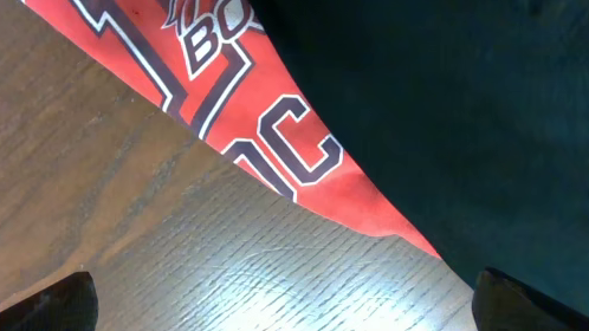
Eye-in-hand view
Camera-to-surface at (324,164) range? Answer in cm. 21
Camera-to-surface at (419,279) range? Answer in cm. 23
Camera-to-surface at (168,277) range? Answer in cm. 22
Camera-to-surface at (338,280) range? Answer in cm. 23
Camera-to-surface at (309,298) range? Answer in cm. 23
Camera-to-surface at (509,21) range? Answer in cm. 20
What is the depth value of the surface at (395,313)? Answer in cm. 23
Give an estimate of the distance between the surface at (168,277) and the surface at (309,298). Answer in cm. 8
